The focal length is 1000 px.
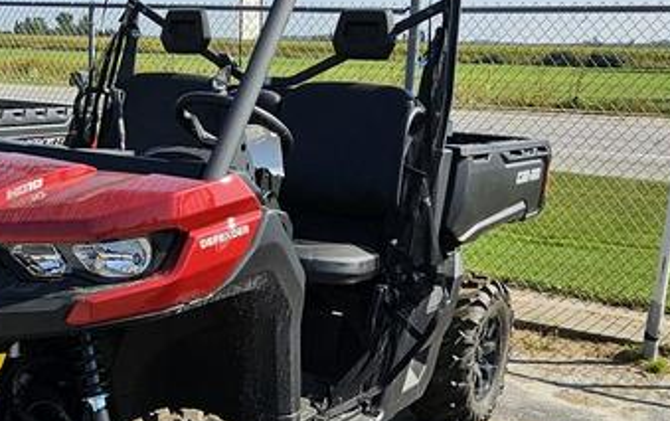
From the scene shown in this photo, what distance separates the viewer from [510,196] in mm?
4619

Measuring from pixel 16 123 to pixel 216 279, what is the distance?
2.60 meters

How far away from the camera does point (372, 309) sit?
383 centimetres

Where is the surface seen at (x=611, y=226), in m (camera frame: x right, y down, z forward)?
(2.48, 0.15, 9.27)

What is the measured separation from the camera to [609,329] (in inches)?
249

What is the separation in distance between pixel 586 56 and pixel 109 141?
4837mm

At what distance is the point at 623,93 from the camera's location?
910cm

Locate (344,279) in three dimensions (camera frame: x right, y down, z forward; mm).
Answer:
(33, 241, 3497)

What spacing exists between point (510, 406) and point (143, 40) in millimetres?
2591

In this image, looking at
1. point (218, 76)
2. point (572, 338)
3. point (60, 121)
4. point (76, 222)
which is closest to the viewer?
point (76, 222)

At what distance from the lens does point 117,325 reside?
248 centimetres

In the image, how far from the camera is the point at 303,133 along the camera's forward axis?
426cm

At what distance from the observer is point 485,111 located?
406 inches

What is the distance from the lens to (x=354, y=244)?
4.04 meters

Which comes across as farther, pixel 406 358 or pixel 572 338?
pixel 572 338

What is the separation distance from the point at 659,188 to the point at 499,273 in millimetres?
4369

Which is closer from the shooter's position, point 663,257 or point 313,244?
point 313,244

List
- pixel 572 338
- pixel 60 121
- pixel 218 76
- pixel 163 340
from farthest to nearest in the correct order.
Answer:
pixel 572 338, pixel 60 121, pixel 218 76, pixel 163 340

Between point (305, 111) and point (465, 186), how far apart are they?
0.75 m

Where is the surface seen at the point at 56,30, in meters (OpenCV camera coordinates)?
(-2.65, -1.71, 9.44)

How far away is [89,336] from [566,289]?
5.08 metres

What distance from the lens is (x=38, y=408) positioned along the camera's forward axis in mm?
2909
